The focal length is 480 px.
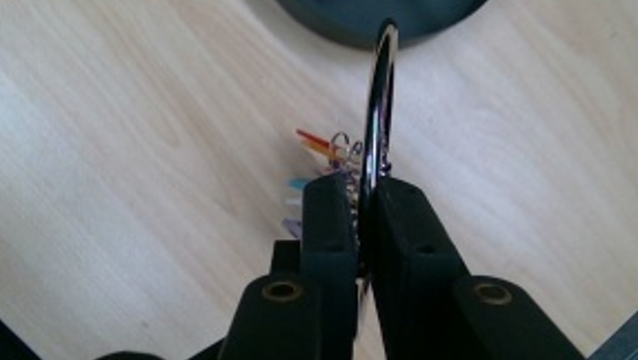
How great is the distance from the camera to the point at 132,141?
26.6cm

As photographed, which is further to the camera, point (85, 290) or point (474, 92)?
point (474, 92)

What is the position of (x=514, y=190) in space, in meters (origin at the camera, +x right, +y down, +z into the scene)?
(0.123, 0.006, 0.304)

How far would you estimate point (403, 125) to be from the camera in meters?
0.291

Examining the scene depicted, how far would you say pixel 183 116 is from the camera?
270mm

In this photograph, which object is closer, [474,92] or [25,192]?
[25,192]

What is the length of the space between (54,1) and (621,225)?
368mm

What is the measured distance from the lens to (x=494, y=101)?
300 millimetres

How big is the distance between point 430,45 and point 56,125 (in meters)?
0.215

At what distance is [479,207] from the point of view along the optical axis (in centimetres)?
30.1

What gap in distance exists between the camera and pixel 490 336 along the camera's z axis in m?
0.062

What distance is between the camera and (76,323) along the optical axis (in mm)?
265

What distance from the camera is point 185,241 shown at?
273 mm

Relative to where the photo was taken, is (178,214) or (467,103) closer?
(178,214)

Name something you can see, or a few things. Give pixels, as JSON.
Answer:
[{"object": "large metal key ring", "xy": [381, 101]}]

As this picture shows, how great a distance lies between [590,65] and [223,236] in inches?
9.96

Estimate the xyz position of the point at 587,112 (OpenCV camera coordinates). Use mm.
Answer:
(173, -43, 311)

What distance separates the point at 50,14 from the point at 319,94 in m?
0.149
